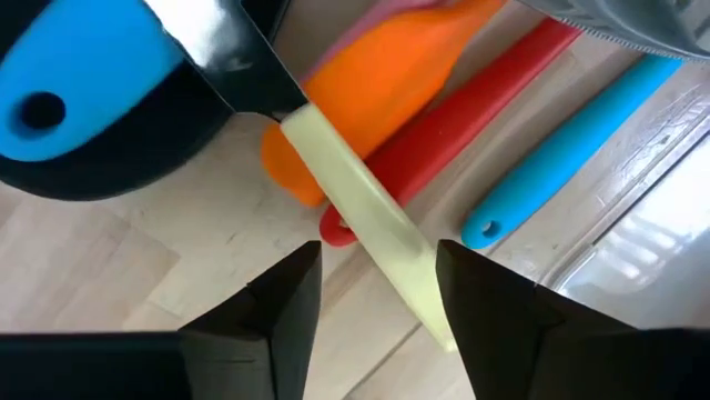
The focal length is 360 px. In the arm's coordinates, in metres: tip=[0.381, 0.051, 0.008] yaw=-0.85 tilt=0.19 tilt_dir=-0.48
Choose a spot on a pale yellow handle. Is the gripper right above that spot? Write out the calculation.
Pale yellow handle: pixel (403, 253)
Where the gripper would land: (390, 262)
Gap right in the picture ≈ 0.004 m
Gap up in the picture ≈ 0.003 m
Picture right, in the arm's axes = (cos(yaw), sin(yaw)) = (cos(-0.85), sin(-0.85)) = (0.660, -0.751)
Picture up, in the arm's axes = (-sin(yaw), cos(yaw)) = (0.751, 0.660)
Move = gap right × picture right + gap up × picture up = 0.004 × (0.660, -0.751) + 0.003 × (0.751, 0.660) = (0.005, -0.001) m
Goal = tip + move = (0.381, 0.051) + (0.005, -0.001) = (0.386, 0.050) m
Distance to move = √(0.005² + (-0.001)²) = 0.005 m
Lined up (within 0.02 m)? 0.005 < 0.02, so yes
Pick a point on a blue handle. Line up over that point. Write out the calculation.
Blue handle: pixel (553, 162)
Where the gripper would land: (390, 262)
Gap right in the picture ≈ 0.060 m
Gap up in the picture ≈ 0.026 m
Picture right, in the arm's axes = (cos(yaw), sin(yaw)) = (cos(-0.85), sin(-0.85)) = (0.660, -0.751)
Picture up, in the arm's axes = (-sin(yaw), cos(yaw)) = (0.751, 0.660)
Move = gap right × picture right + gap up × picture up = 0.060 × (0.660, -0.751) + 0.026 × (0.751, 0.660) = (0.059, -0.028) m
Goal = tip + move = (0.381, 0.051) + (0.059, -0.028) = (0.440, 0.023) m
Distance to move = √(0.059² + (-0.028)²) = 0.065 m
Lined up before the move (within 0.02 m)? 0.065 ≥ 0.02, so no
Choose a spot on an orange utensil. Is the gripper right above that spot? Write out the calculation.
Orange utensil: pixel (381, 79)
Where the gripper would land: (390, 262)
Gap right in the picture ≈ -0.002 m
Gap up in the picture ≈ 0.052 m
Picture right, in the arm's axes = (cos(yaw), sin(yaw)) = (cos(-0.85), sin(-0.85)) = (0.660, -0.751)
Picture up, in the arm's axes = (-sin(yaw), cos(yaw)) = (0.751, 0.660)
Move = gap right × picture right + gap up × picture up = -0.002 × (0.660, -0.751) + 0.052 × (0.751, 0.660) = (0.038, 0.036) m
Goal = tip + move = (0.381, 0.051) + (0.038, 0.036) = (0.419, 0.087) m
Distance to move = √(0.038² + 0.036²) = 0.052 m
Lined up (within 0.02 m)? 0.052 ≥ 0.02, so no
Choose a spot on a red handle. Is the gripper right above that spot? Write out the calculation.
Red handle: pixel (415, 155)
Where the gripper would land: (390, 262)
Gap right in the picture ≈ 0.011 m
Gap up in the picture ≈ 0.030 m
Picture right, in the arm's axes = (cos(yaw), sin(yaw)) = (cos(-0.85), sin(-0.85)) = (0.660, -0.751)
Picture up, in the arm's axes = (-sin(yaw), cos(yaw)) = (0.751, 0.660)
Move = gap right × picture right + gap up × picture up = 0.011 × (0.660, -0.751) + 0.030 × (0.751, 0.660) = (0.030, 0.012) m
Goal = tip + move = (0.381, 0.051) + (0.030, 0.012) = (0.411, 0.063) m
Distance to move = √(0.030² + 0.012²) = 0.032 m
Lined up (within 0.02 m)? 0.032 ≥ 0.02, so no
